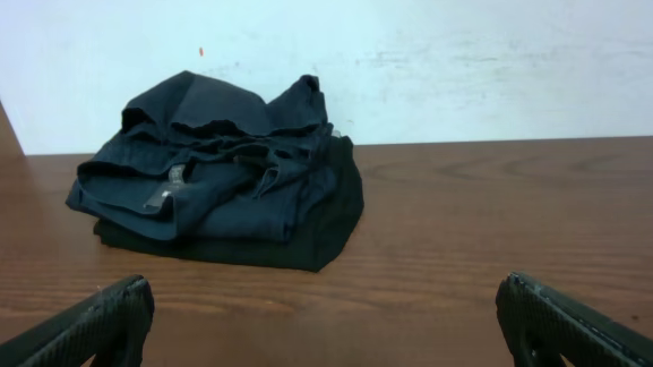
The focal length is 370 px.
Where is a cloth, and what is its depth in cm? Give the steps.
Position in the image: (206, 170)
Edge pixels: (95, 154), (320, 158)
Size in pixels = √((320 − 95)² + (158 − 154)²) = 225 px
True size ≈ 22.8 cm
Distance from the camera = focal length × true size / size in pixels = 370 × 22.8 / 225 = 37.5 cm
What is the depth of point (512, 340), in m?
0.088
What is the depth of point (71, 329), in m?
0.066
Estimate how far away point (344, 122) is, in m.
0.624
